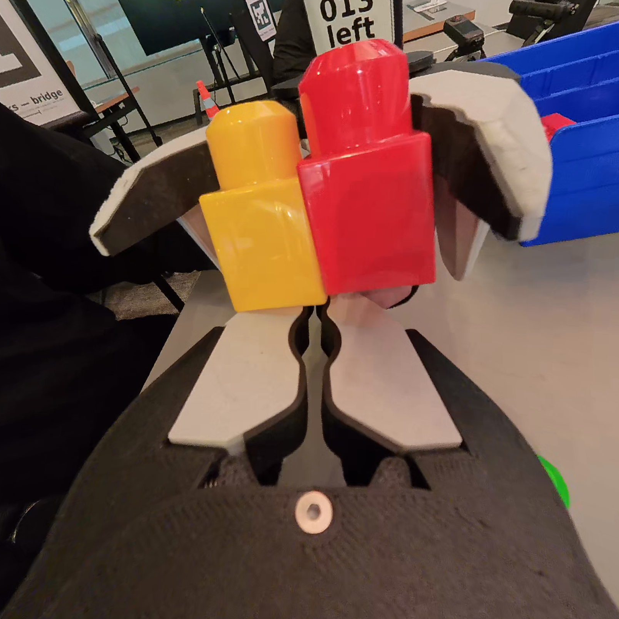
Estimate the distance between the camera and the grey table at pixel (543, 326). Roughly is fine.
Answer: 21 centimeters, roughly.
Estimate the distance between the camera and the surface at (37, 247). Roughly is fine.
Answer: 29 centimeters, roughly.
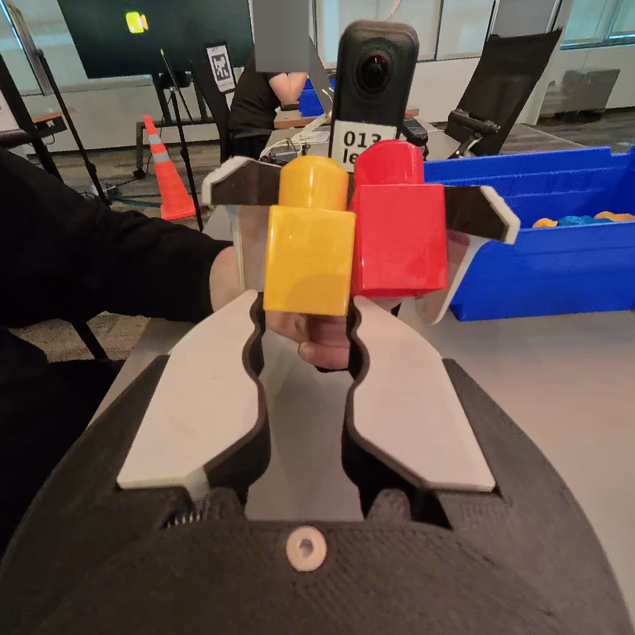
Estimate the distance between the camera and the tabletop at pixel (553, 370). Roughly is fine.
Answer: 28 centimeters, roughly.
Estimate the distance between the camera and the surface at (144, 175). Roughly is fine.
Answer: 354 centimeters, roughly.
